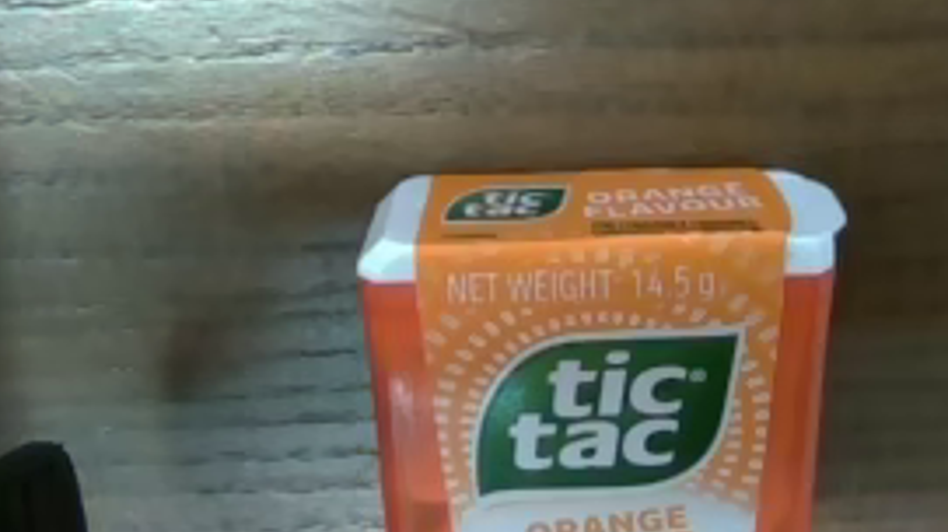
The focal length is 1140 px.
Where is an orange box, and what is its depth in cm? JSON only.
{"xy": [599, 299], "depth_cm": 8.4}
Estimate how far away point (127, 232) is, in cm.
10.1
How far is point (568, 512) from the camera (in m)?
0.088
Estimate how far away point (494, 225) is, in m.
0.087
